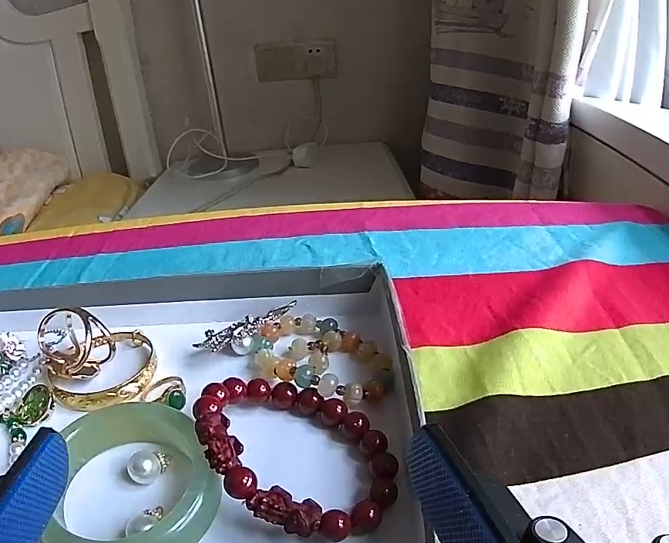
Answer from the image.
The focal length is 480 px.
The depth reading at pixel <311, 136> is 42.5 inches.
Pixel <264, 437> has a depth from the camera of 7.5 inches.
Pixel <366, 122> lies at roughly 42.1 inches from the camera.
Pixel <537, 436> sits 7.3 inches from the camera.
